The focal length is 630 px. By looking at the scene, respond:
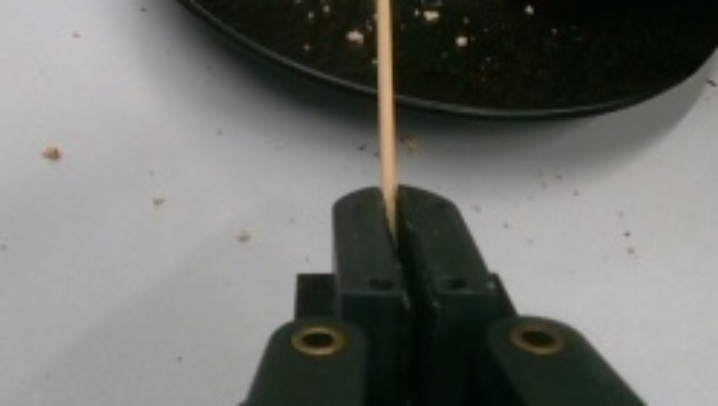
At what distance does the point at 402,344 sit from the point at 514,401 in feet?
0.065

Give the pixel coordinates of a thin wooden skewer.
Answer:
(382, 44)

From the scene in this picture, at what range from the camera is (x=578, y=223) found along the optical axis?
174mm

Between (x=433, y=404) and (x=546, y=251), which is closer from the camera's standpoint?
(x=433, y=404)

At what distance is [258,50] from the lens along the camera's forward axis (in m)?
0.162

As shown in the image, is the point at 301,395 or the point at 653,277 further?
the point at 653,277

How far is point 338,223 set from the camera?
96mm

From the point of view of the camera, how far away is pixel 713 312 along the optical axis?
16.4 centimetres

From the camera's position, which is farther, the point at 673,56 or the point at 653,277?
the point at 673,56

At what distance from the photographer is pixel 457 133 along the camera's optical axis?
18.7 centimetres

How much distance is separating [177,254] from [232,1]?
0.077m

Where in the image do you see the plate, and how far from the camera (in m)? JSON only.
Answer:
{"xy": [517, 33], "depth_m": 0.202}

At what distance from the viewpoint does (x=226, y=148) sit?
0.170 m

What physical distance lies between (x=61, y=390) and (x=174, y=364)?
0.91 inches

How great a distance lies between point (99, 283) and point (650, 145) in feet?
0.537

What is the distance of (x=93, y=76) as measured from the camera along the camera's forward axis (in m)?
0.178

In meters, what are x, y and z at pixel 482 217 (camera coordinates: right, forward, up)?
(0.033, 0.170, -0.004)

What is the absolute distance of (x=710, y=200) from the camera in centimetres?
18.8

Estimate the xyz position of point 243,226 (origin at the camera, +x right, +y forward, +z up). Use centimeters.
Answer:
(-2.9, 15.7, -0.6)
